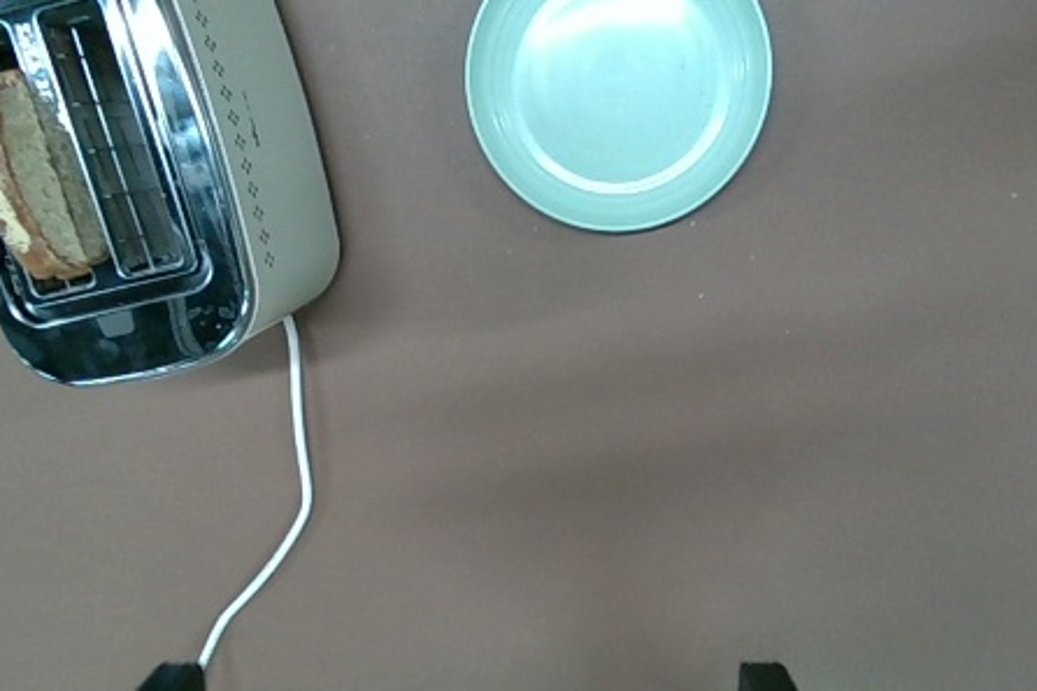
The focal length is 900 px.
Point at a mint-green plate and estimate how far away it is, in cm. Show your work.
Position in the image: (621, 52)
Edges: (474, 24), (763, 120)
Apparent span = √((763 - 474)² + (120 - 24)²) = 305 px
Real span ≈ 19.8 cm
Depth = focal length · real span / apparent span = 900 · 19.8 / 305 = 58.4 cm
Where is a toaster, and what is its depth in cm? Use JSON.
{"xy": [140, 26], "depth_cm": 44.5}
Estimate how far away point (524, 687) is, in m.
0.73
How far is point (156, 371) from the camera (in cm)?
49.0
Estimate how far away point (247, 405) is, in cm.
68.9
